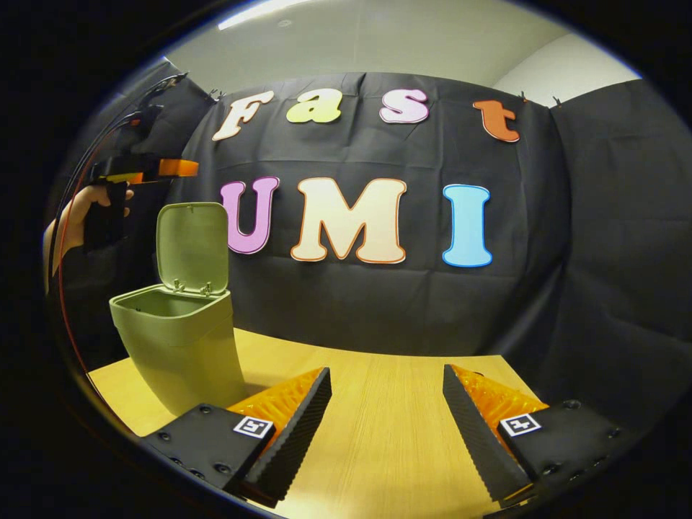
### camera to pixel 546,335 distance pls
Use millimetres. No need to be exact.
608 mm

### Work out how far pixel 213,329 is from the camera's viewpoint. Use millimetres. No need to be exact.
333 mm

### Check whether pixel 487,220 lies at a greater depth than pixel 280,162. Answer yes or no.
no

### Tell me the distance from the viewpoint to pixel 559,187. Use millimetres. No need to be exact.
582 mm

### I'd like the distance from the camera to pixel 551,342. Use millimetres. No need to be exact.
601 mm

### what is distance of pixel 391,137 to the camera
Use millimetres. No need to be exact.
712 mm

